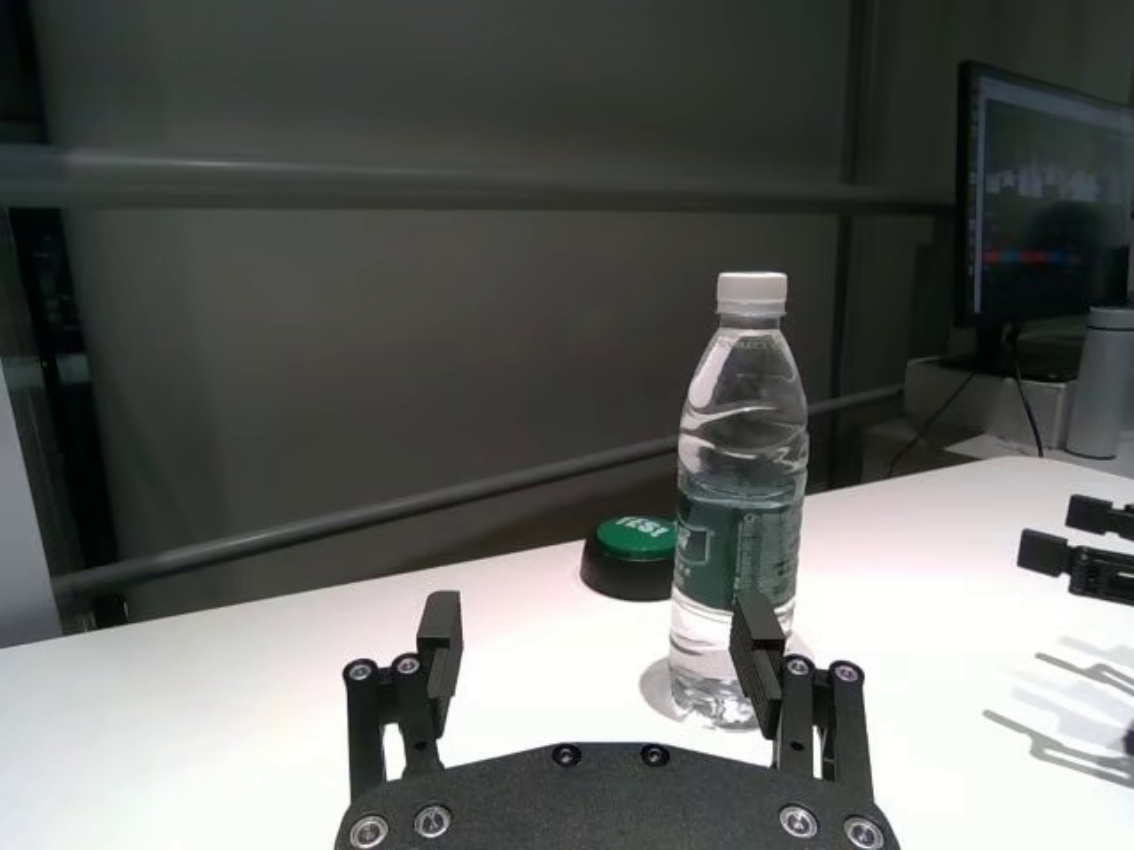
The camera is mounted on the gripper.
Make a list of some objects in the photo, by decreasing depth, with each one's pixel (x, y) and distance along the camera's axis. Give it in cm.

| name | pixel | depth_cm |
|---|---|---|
| white box | [989, 404] | 117.5 |
| gray thermos bottle | [1106, 367] | 101.8 |
| green push button | [622, 537] | 48.9 |
| clear plastic water bottle | [743, 441] | 31.5 |

